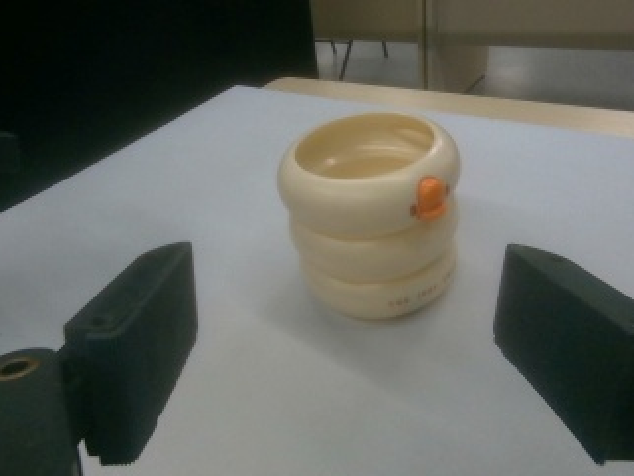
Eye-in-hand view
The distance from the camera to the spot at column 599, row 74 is 216.3 cm.
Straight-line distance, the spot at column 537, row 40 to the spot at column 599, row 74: 75.6 cm.
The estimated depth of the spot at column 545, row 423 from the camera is 20.8 cm.
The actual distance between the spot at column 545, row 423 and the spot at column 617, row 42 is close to 179.1 cm.
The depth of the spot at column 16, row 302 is 34.5 cm.
